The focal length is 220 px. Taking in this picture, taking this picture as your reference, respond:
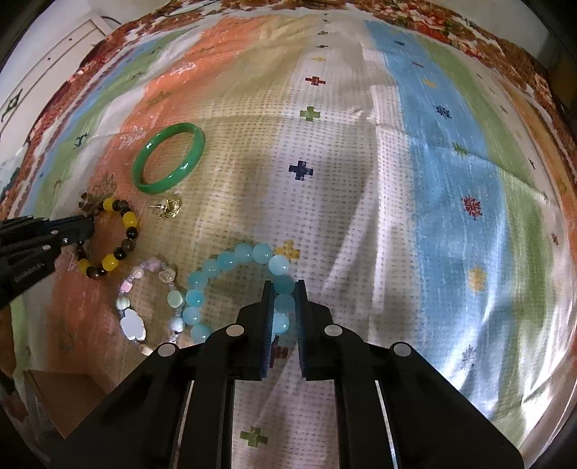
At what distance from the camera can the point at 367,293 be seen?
0.389ft

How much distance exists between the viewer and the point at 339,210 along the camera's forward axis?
13.5 centimetres

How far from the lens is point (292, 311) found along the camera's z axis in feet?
0.387

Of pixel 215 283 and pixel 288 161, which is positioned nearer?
pixel 215 283

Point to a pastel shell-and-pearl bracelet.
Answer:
[148,307]

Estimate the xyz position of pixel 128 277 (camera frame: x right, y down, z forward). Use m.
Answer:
(-0.111, 0.029, 0.125)

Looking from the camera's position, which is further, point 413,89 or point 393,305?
point 413,89

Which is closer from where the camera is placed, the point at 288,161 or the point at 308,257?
the point at 308,257

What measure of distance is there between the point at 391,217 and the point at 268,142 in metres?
0.103

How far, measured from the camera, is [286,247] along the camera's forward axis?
0.130 metres

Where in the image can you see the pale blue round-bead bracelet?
(234, 285)

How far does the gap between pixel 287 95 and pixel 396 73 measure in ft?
0.488

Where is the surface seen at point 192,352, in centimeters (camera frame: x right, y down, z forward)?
(-3.5, 4.2, 6.7)

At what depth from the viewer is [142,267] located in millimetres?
128

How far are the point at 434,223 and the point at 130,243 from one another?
0.220 meters

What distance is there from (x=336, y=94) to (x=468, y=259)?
0.178 m

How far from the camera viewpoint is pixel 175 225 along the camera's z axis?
0.460 feet

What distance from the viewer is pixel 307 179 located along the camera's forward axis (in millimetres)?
144

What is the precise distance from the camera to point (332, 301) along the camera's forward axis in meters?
0.119
